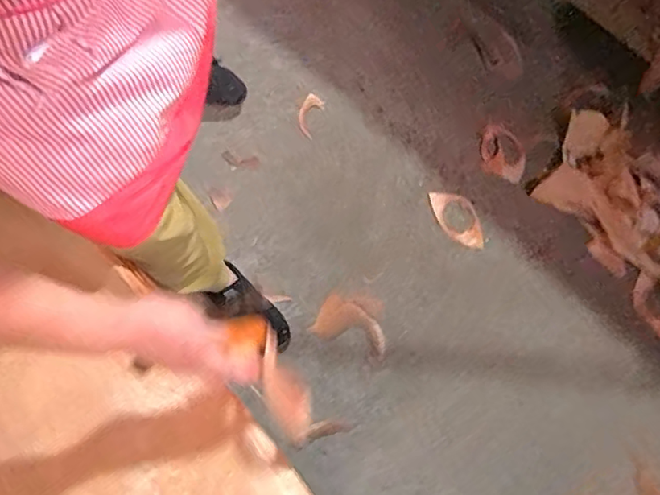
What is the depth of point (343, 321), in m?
1.135
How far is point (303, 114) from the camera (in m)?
1.328
